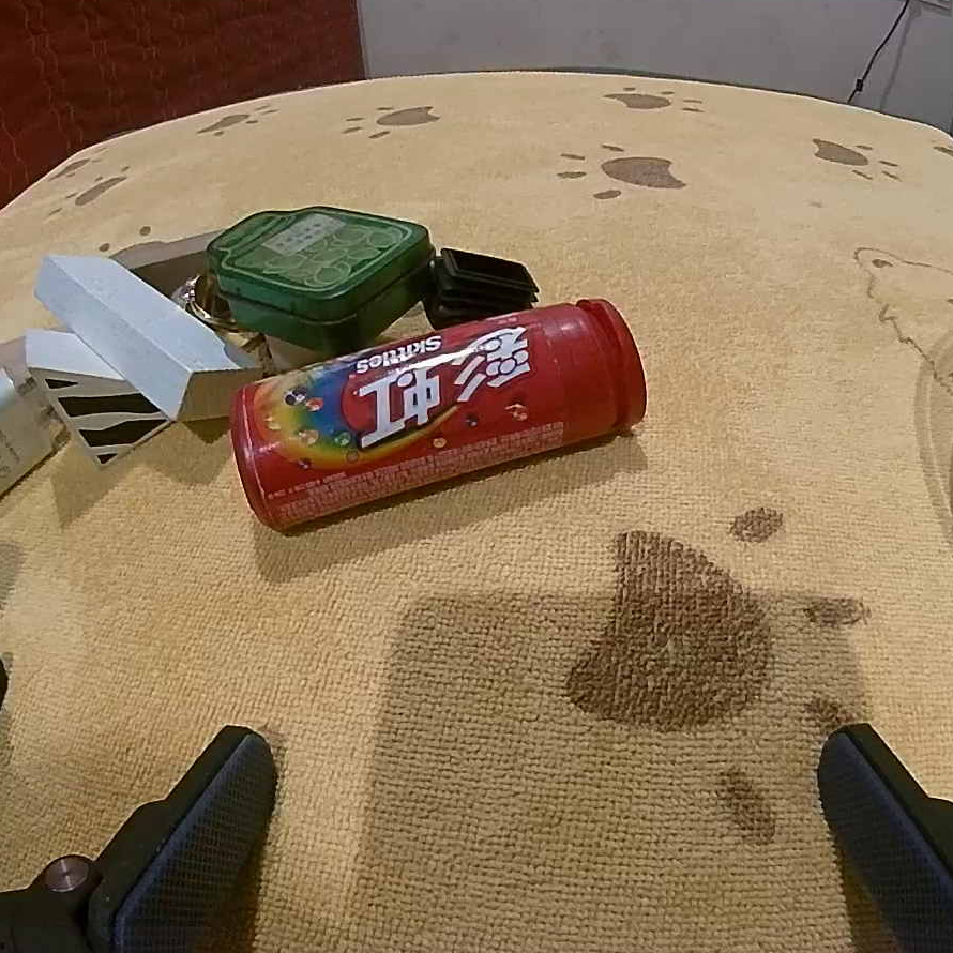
How wide do my fingers need to spread to hold the red tube, in inches? Digits only.
Answer: 1.2
please estimate depth for the white block at (x=180, y=365)
Answer in inches. Digits only.
Answer: 5.6
